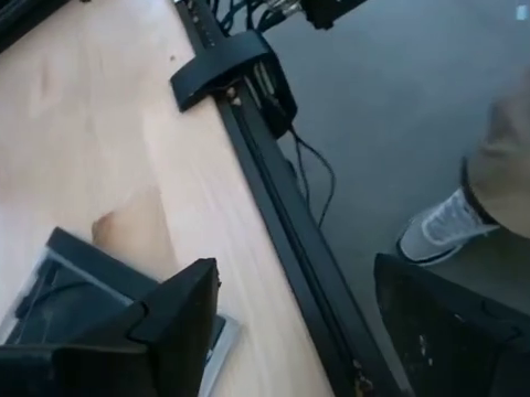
<question>Give the horizontal offset in the image from the fingertips to the black frame rail at (359,373). Give it in cm.</question>
<answer>right 2.2 cm</answer>
<question>Point the gripper at the black frame rail at (359,373): going by the camera picture, up or down?</question>
<answer>down</answer>
